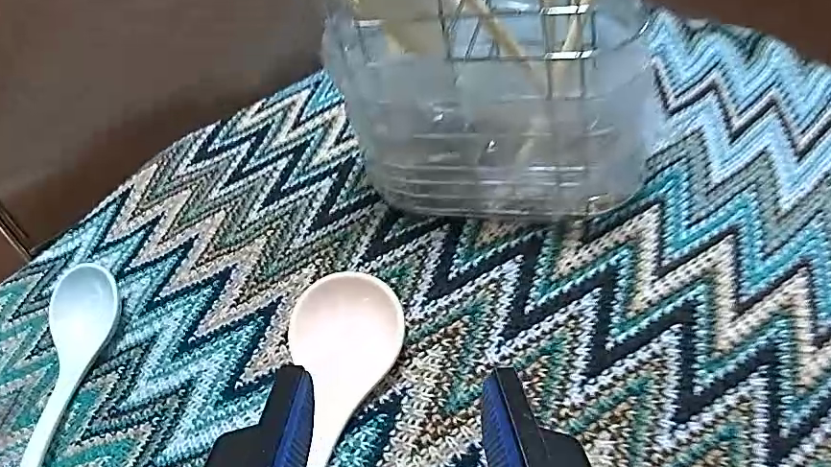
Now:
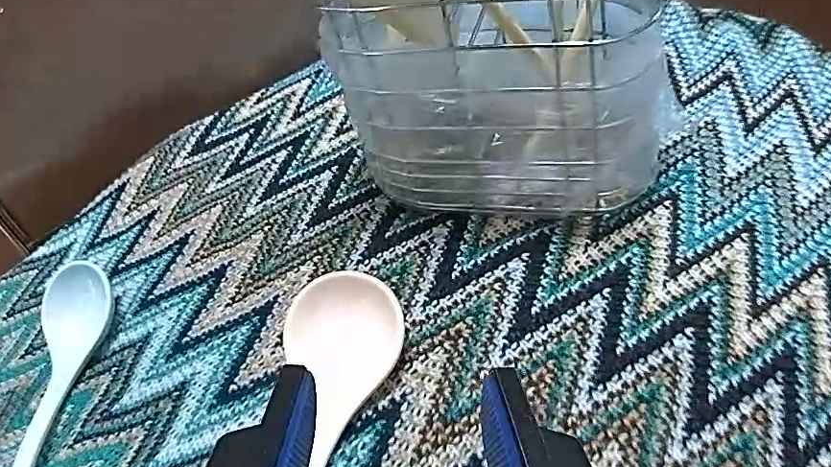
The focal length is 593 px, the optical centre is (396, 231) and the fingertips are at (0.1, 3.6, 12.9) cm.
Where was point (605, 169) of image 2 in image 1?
[594, 175]
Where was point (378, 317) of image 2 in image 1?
[379, 316]
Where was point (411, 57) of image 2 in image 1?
[411, 67]
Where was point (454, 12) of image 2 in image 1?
[452, 26]
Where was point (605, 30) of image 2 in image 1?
[594, 42]
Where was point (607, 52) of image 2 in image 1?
[597, 63]
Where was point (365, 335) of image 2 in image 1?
[366, 333]
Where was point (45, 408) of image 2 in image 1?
[53, 406]
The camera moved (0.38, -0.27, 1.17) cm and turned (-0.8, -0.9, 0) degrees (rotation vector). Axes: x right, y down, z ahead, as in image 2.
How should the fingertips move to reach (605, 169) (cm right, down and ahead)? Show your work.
Match in image 1: (594, 175)
Lens distortion: small
Corrected for the turn = (594, 175) rotated by (0.8, 0.9, 0) degrees = (605, 166)
Parallax in y = 166 - 169 = -3 px, too small to triangulate
Depth ≈ 23.5 cm
Right of the camera ≈ 8.7 cm
Down from the camera ≈ -2.6 cm
Offset = (right, down, depth) - fingertips = (8.7, -2.6, 23.5) - (0.1, 3.6, 12.9) = (8.6, -6.2, 10.6) cm
Between the fingers? no
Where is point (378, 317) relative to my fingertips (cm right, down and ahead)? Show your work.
Match in image 1: (379, 316)
Lens distortion: small
Corrected for the turn = (379, 316) rotated by (0.8, 0.9, 0) degrees = (388, 308)
Parallax in x = 388 - 378 = 10 px
Pixels from centre = 388 - 396 = -8 px
Depth = (focal length · move right - pixels from centre · move ahead) / parallax = (593 · 0.38 - (-8) · 1.17) / 10 = (225.34 - (-9.36)) / 10 = 234.7 / 10 = 23.5 cm
Right of the camera = (x - centre x) · depth / focal length = (378 - 396) · 23.5 / 593 = -0.7 cm
Down from the camera = (y - centre y) · depth / focal length = (317 - 231) · 23.5 / 593 = 3.4 cm
Offset = (right, down, depth) - fingertips = (-0.7, 3.4, 23.5) - (0.1, 3.6, 12.9) = (-0.8, -0.2, 10.6) cm
Between the fingers? no
